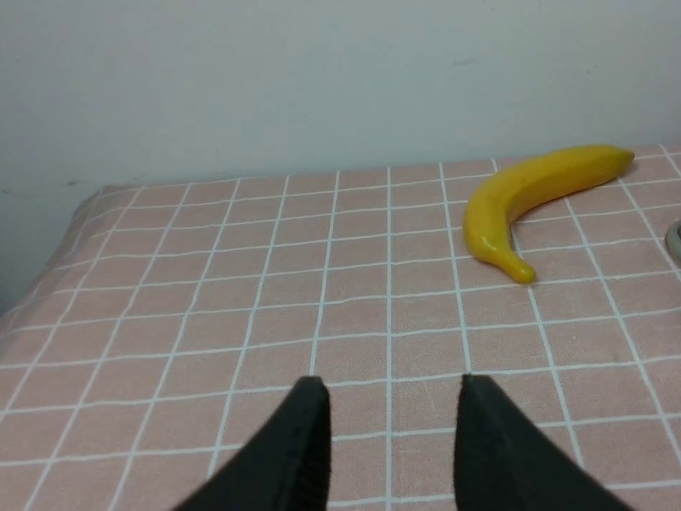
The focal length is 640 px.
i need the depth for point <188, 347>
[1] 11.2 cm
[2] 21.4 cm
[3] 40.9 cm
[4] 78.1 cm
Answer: [3] 40.9 cm
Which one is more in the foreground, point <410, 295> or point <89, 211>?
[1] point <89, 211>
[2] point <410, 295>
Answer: [2] point <410, 295>
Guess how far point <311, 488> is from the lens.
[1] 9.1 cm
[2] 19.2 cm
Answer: [1] 9.1 cm
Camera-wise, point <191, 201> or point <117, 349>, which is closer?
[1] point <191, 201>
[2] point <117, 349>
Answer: [2] point <117, 349>
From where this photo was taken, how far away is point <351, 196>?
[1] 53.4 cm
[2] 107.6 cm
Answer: [1] 53.4 cm
